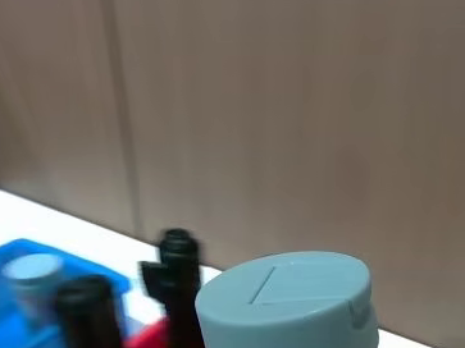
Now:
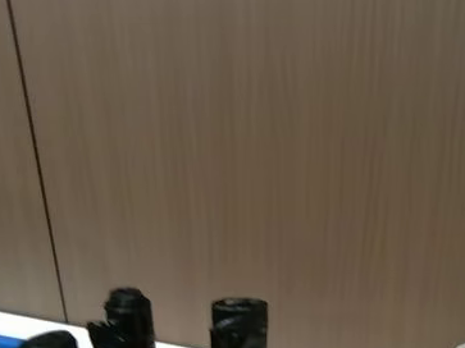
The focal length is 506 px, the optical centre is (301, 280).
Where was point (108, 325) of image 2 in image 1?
[160, 267]
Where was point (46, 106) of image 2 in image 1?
[124, 13]
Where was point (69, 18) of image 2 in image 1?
out of view
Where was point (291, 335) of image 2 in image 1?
hidden
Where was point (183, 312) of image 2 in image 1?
[249, 246]
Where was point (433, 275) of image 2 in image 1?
out of view
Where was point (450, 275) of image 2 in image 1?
out of view
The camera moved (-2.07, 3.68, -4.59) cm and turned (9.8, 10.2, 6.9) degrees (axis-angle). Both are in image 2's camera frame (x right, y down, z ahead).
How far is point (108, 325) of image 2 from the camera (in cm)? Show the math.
Same point in image 1: (160, 267)
Lens distortion: small
Corrected for the turn = (160, 267) rotated by (-9.8, -10.2, -6.9) degrees = (59, 381)
Disparity in y = 381 - 325 = 56 px
Pixels from centre = 381 - 280 = 101 px
Depth = (focal length × move down - pixels from centre × move ahead) / disparity = (506 × 3.68 - 101 × (-4.59)) / 56 = (1862.08 - (-463.59)) / 56 = 2325.67 / 56 = 41.5 cm
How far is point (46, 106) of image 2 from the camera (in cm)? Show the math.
Same point in image 1: (124, 13)
Lens distortion: small
Corrected for the turn = (124, 13) rotated by (-9.8, -10.2, -6.9) degrees = (5, 126)
Disparity in x = 5 - 46 = -41 px
Pixels from centre = 5 - 301 = -296 px
Depth = (focal length × move right - pixels from centre × move ahead) / disparity = (506 × (-2.07) - (-296) × (-4.59)) / (-41) = (-1047.42 - 1358.64) / (-41) = -2406.06 / (-41) = 58.7 cm
